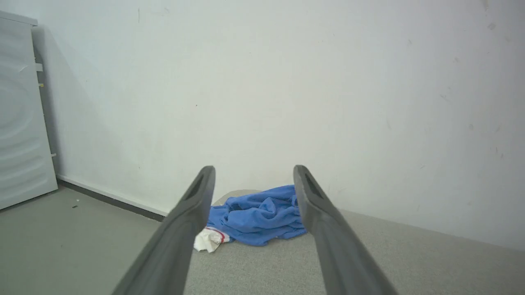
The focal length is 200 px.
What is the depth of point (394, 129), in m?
0.572
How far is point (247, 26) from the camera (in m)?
0.638
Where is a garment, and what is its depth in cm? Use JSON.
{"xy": [256, 215], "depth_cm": 35.1}
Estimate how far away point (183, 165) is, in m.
0.854
